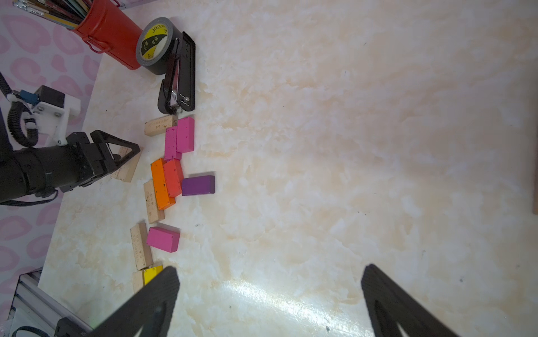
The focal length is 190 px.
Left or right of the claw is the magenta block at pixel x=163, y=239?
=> left
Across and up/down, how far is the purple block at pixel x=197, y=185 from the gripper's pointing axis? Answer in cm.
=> left: 12.2 centimeters, down: 8.0 centimeters
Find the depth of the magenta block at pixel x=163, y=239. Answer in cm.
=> 33.0 centimeters
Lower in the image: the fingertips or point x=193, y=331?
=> point x=193, y=331
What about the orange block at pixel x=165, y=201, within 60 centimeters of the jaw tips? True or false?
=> true
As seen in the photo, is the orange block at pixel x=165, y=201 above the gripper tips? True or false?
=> true
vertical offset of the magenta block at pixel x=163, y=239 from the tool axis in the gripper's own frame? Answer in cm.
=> down: 16.2 centimeters
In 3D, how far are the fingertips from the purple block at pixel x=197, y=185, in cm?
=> 26.0 centimeters
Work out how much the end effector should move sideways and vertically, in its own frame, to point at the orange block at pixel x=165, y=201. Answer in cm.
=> left: 18.7 centimeters, down: 11.5 centimeters
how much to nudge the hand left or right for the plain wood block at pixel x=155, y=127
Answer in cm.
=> left: 22.7 centimeters
